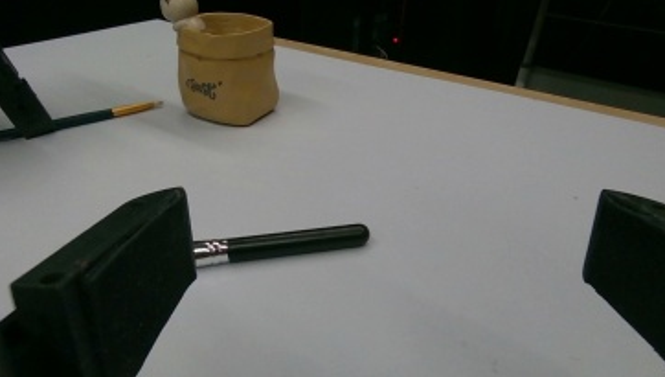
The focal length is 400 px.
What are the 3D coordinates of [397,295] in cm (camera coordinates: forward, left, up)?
(19.1, -3.2, -5.1)

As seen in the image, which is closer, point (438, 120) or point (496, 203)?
point (496, 203)

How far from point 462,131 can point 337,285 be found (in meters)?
0.207

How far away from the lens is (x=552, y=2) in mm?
1413

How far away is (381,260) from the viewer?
211 millimetres

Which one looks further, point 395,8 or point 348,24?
point 395,8

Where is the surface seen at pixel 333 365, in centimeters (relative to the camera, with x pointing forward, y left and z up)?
(16.1, -0.1, -7.1)

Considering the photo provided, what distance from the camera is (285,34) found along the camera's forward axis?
1484mm

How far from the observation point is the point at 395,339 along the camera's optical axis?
0.560 feet

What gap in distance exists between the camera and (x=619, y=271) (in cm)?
7.8

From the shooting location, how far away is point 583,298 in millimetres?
188

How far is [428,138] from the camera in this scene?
33.1 centimetres

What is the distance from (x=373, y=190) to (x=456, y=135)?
0.116 m

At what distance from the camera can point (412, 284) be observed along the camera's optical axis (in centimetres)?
19.7

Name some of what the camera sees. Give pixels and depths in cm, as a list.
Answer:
- black brush [280,241]: 20.8 cm
- tan pouch-shaped cup [226,67]: 31.4 cm

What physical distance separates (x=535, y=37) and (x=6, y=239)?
1673mm

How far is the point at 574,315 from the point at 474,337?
0.052 meters

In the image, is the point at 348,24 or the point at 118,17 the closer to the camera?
the point at 118,17
